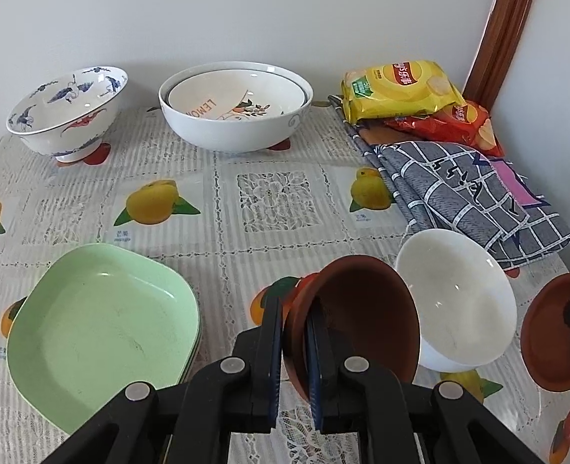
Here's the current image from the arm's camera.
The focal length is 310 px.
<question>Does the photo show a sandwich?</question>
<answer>no</answer>
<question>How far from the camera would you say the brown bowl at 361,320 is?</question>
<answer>13.9 centimeters</answer>
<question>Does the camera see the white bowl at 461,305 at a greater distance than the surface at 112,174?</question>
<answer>no</answer>
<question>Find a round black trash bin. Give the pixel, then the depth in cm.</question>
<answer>I'd need a view that shows the round black trash bin, and this one doesn't.</answer>
